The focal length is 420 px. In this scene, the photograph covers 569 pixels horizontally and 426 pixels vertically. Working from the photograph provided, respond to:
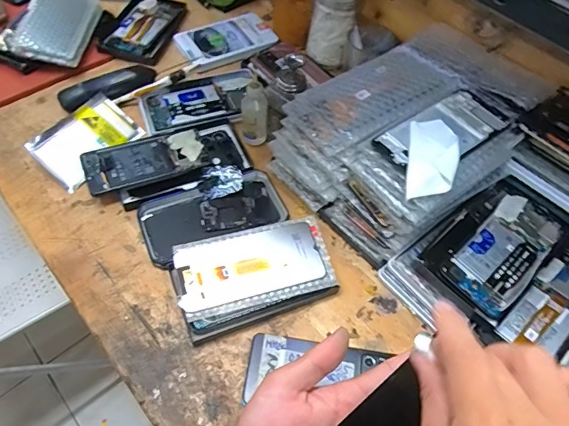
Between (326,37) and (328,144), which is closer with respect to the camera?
(328,144)

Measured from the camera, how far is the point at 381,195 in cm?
44.8

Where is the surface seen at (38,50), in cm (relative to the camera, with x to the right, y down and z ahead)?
(-35.6, -23.5, 59.7)

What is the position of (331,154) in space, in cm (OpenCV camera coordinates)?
(5.0, -6.3, 46.1)

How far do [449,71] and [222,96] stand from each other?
313mm

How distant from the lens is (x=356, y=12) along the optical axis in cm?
62.9

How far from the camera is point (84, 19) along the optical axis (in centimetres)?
66.9

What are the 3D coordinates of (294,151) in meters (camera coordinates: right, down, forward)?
(0.011, -0.074, 0.513)

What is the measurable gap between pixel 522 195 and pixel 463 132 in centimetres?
12.5

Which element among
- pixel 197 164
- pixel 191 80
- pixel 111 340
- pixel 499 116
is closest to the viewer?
pixel 111 340

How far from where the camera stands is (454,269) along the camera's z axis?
1.498ft

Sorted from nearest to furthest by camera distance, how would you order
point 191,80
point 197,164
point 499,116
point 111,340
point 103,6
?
1. point 111,340
2. point 499,116
3. point 197,164
4. point 191,80
5. point 103,6

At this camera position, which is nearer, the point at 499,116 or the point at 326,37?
the point at 499,116

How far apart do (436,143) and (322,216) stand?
160mm

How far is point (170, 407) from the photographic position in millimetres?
399

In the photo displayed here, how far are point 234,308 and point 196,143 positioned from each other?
0.247m

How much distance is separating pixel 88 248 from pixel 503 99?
503mm

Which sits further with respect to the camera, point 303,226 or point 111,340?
point 303,226

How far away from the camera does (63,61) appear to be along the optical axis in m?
0.619

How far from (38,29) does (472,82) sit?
2.012 feet

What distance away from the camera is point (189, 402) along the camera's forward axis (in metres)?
0.404

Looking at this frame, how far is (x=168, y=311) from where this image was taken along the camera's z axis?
45.3cm

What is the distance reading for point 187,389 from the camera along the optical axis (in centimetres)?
41.0
